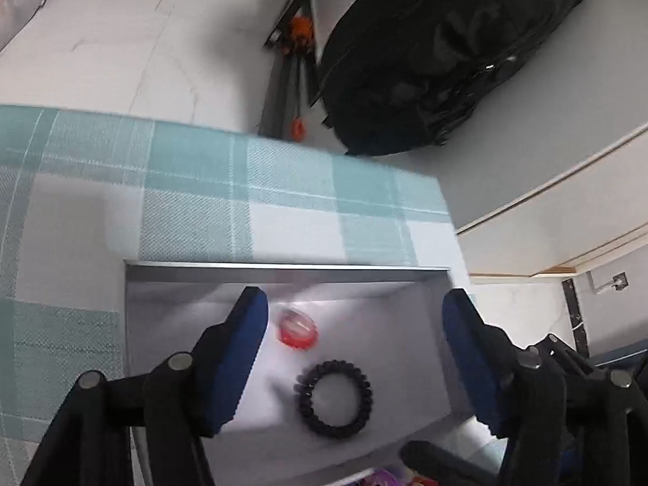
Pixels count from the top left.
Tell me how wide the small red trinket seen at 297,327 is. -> 0.026 metres.
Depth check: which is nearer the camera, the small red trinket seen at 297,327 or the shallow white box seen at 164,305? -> The shallow white box.
